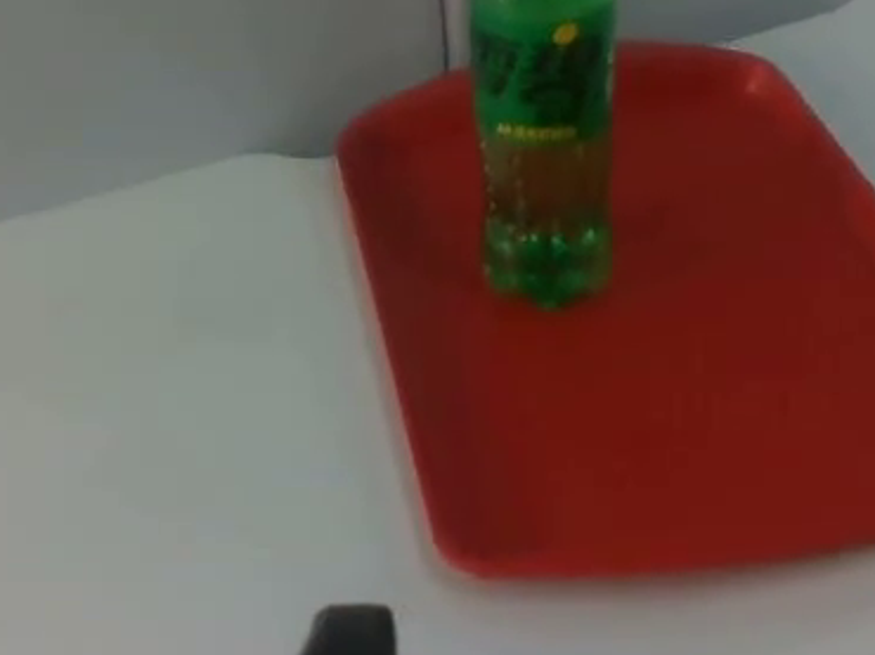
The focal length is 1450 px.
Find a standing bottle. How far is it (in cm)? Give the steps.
Pixel: (547, 69)
Endpoints: (471, 42), (613, 44)
Apparent span = √((613 − 471)² + (44 − 42)²) = 142 px
True span ≈ 6.0 cm
Distance = focal length × true span / apparent span = 1450 × 6.0 / 142 = 61.3 cm
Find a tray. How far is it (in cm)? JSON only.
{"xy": [765, 398], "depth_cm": 62.8}
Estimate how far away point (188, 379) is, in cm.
67.4
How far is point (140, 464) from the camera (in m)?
0.632
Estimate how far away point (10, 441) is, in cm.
65.1
